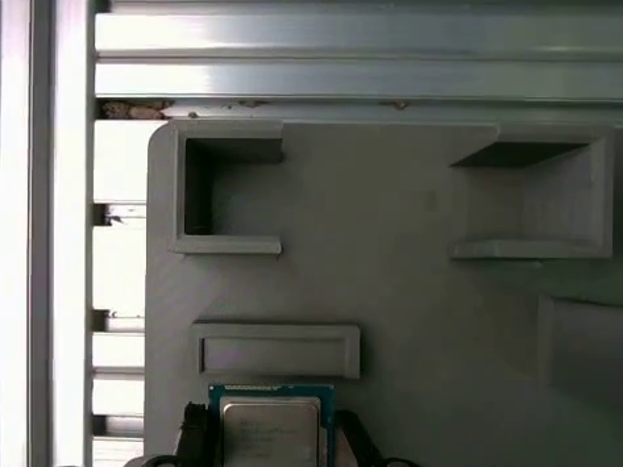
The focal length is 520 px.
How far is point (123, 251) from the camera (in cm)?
19.6
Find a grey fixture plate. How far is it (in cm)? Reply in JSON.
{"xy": [423, 295], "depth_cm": 18.6}
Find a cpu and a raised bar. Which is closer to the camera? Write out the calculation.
Cpu: at (268, 449), depth ≈ 15.5 cm
Raised bar: at (277, 350), depth ≈ 17.8 cm
Depths: 15.5 < 17.8
Closer to the camera: cpu
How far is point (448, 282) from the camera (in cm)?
18.5
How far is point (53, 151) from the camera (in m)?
0.197
